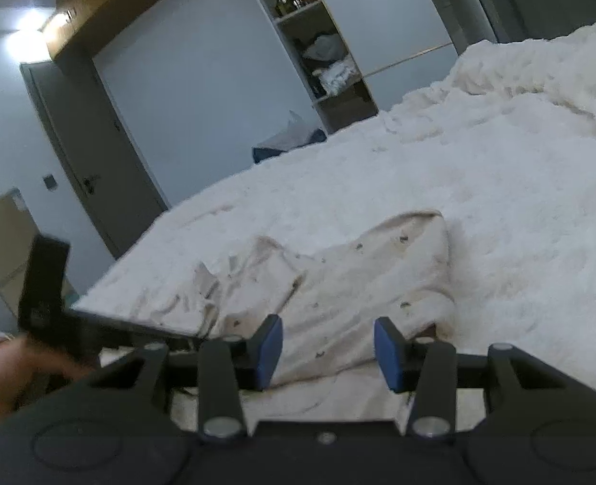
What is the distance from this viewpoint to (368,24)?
5.520 ft

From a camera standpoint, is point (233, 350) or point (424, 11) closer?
point (233, 350)

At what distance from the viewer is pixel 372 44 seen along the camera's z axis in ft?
5.66

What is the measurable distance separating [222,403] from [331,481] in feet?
0.09

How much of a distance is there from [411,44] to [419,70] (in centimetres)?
15.8

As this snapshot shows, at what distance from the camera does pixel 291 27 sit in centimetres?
188.3

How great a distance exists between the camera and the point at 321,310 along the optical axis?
1.018 feet

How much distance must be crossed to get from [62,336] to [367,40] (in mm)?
1991

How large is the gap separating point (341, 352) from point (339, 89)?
189.1 centimetres

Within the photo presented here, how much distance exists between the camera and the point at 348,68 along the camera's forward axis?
182.8 cm

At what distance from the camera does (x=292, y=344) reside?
0.29 m

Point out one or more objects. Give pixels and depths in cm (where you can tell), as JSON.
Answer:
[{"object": "door", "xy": [94, 151]}, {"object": "white bed cover", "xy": [533, 194]}, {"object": "garment", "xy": [346, 272], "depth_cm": 34.0}, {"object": "open wardrobe", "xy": [318, 46], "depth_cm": 185.9}]

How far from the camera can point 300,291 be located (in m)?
0.37

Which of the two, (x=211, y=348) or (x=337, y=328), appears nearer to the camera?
(x=211, y=348)

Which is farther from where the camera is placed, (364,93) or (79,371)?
(364,93)

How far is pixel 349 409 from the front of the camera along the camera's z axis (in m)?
0.20

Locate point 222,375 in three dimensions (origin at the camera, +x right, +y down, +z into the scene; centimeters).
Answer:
(-1.7, 3.0, 7.6)

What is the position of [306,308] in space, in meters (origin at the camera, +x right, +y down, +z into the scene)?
(0.008, 0.061, 0.326)
